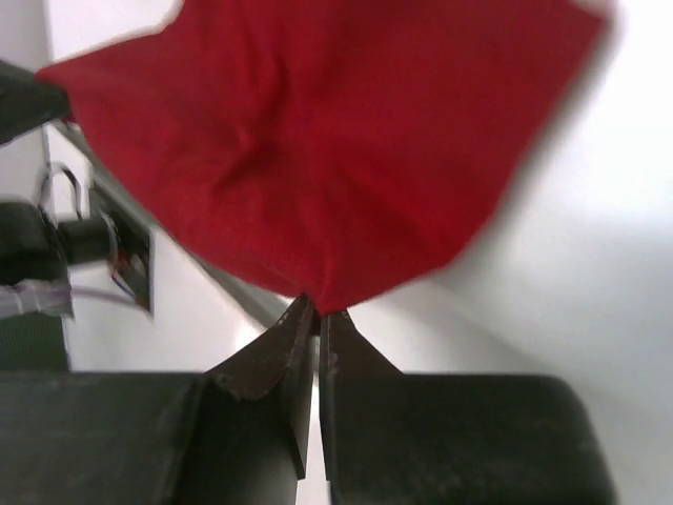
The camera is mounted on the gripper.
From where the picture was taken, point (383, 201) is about 7.9 in away.
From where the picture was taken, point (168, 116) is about 9.4 in away.
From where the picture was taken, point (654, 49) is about 5.5 in away.
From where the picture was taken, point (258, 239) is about 7.2 in away.
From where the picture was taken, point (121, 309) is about 22.6 in away.
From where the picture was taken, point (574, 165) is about 6.4 in away.
